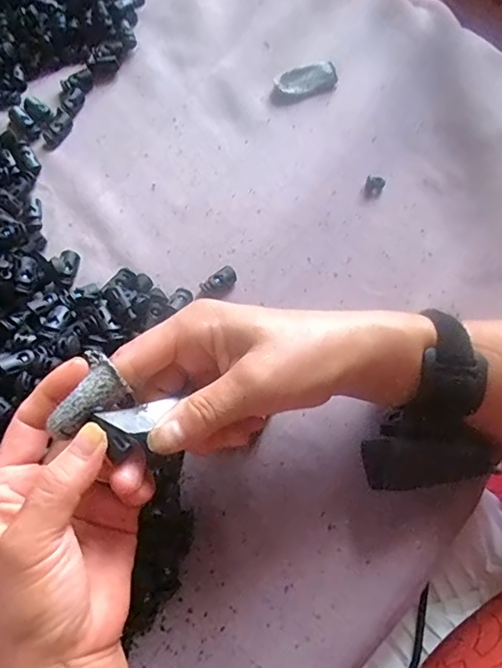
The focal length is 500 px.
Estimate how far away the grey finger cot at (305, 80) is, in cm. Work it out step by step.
Edges: (274, 87), (337, 73)
True size ≈ 5.7 cm
Size in pixels = sqrt((337 - 274)^2 + (87 - 73)^2) = 65 px
Depth = focal length * true size / size in pixels = 500 * 5.7 / 65 = 43.8 cm
